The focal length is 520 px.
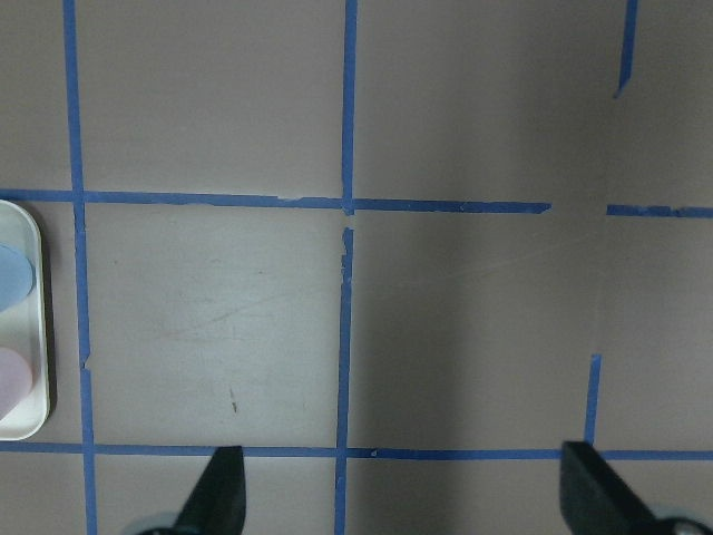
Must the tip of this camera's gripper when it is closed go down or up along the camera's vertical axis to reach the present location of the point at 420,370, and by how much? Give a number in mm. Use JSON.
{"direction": "down", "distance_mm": 40}

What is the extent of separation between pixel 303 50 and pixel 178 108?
12.0cm

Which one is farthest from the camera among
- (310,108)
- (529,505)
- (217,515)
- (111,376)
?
(529,505)

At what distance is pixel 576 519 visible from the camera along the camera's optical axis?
0.443 feet

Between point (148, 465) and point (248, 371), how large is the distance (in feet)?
0.446

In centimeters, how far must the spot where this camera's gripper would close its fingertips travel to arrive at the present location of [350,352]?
32.7

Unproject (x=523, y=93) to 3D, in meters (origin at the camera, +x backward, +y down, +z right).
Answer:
(-0.456, -0.154, 0.143)

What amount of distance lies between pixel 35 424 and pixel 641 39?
653mm

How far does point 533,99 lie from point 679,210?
172 mm

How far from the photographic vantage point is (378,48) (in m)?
0.447

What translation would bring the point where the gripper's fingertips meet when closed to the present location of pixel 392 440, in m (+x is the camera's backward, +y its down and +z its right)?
(-0.339, 0.110, 0.019)

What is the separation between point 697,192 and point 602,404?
0.218 metres

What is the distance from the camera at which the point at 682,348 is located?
49.5 cm

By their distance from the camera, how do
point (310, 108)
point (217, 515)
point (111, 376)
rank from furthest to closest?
point (111, 376)
point (310, 108)
point (217, 515)

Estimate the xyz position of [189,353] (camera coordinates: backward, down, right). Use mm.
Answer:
(-482, 82, -160)

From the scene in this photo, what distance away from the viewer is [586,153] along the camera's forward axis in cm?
46.6

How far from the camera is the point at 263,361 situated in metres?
0.485

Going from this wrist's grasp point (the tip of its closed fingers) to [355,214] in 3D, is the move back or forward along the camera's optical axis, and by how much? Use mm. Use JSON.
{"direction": "forward", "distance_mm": 307}

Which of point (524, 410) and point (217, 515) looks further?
point (524, 410)

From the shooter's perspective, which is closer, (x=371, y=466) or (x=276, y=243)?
(x=276, y=243)

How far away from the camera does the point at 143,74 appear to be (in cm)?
44.5

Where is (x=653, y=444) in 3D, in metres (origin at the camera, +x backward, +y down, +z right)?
(-0.509, 0.176, 0.289)

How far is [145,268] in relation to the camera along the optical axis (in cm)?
46.9

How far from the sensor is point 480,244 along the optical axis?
0.475m

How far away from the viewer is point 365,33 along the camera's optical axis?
44.5 centimetres

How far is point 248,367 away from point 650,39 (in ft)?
1.533

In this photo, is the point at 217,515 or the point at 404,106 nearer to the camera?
the point at 217,515
